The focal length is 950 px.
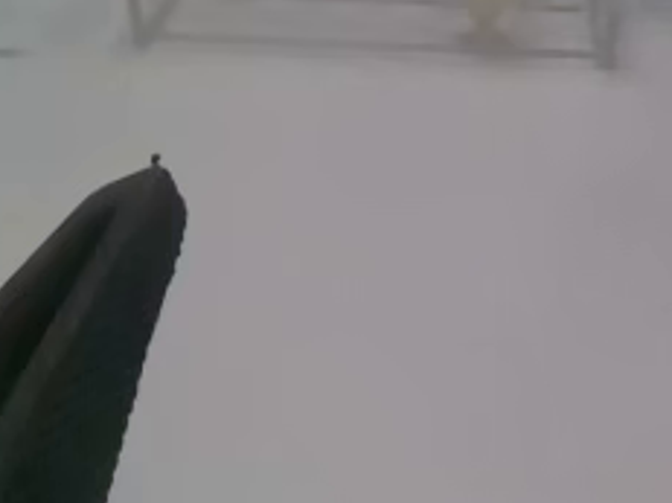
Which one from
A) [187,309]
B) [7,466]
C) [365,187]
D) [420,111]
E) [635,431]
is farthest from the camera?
[420,111]

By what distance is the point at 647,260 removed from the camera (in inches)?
13.32

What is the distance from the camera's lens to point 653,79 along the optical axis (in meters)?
0.439

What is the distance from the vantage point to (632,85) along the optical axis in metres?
0.438

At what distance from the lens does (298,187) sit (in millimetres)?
383

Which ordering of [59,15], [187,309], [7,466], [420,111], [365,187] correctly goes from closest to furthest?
[7,466]
[187,309]
[365,187]
[420,111]
[59,15]

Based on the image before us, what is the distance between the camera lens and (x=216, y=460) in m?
0.281

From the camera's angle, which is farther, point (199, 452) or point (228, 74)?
point (228, 74)

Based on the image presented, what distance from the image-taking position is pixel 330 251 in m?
0.351

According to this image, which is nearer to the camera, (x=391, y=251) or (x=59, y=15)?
(x=391, y=251)

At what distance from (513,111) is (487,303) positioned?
5.13 inches

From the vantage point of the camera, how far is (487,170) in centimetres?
38.7

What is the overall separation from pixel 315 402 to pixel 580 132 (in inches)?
7.40

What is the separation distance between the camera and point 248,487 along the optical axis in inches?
10.77

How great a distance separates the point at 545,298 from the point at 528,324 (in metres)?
0.015

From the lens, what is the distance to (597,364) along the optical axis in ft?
0.984

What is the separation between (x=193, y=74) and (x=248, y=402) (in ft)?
0.694

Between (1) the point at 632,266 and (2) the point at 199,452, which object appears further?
(1) the point at 632,266

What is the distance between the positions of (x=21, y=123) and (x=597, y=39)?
0.889 ft

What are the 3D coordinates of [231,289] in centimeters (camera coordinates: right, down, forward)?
(-3.5, 1.3, 33.8)

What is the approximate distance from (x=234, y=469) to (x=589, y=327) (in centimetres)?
12.5

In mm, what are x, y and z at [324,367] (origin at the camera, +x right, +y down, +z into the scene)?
(-3, 37, 307)

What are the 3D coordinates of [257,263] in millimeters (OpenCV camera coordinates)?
(-27, 4, 349)
